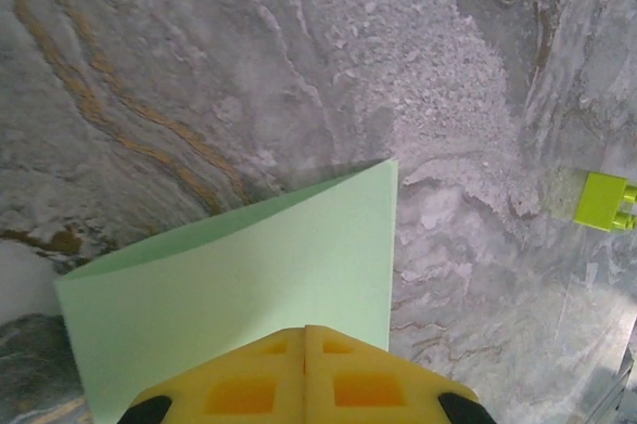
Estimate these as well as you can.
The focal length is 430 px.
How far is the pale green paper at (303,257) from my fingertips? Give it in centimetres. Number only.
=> 2.9
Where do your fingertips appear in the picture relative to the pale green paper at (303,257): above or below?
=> below
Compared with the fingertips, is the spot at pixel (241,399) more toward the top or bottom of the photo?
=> bottom
